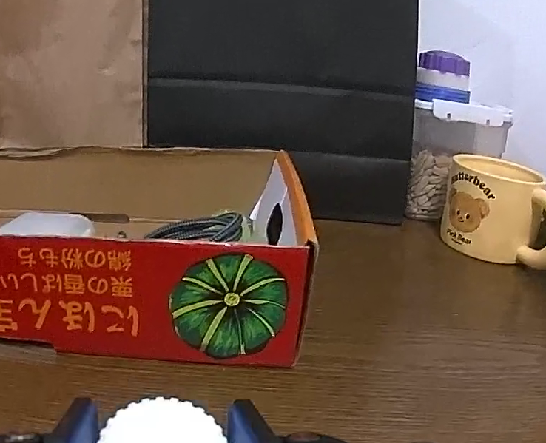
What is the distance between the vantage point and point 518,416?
0.26m

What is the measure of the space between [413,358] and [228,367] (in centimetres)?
11.0

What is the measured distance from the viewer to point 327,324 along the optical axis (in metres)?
0.34

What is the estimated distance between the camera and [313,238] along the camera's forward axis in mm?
271

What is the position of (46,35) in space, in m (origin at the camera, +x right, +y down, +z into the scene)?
(-0.232, -0.206, 0.530)

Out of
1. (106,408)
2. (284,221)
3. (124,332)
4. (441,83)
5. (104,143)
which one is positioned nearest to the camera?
(106,408)

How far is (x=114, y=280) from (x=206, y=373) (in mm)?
68

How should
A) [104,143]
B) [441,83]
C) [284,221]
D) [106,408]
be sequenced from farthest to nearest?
[104,143]
[441,83]
[284,221]
[106,408]

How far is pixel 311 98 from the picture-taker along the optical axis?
1.659 feet

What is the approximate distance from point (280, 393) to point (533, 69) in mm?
545

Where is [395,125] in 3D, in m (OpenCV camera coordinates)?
(0.118, -0.092, 0.511)

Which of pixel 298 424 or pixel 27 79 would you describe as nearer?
pixel 298 424

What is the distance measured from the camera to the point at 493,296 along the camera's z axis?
398 millimetres

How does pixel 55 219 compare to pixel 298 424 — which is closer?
pixel 298 424

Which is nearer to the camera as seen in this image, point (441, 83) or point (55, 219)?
point (55, 219)

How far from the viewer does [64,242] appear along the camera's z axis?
253 millimetres

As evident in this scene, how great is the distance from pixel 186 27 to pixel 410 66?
211 mm

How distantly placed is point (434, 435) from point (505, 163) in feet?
1.16

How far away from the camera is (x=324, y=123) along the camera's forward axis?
51.2 centimetres

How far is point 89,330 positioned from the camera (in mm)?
273

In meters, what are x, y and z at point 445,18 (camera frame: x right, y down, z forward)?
(0.208, -0.236, 0.591)

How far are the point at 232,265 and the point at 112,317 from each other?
0.225ft

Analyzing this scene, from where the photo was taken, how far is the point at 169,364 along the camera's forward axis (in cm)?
28.1
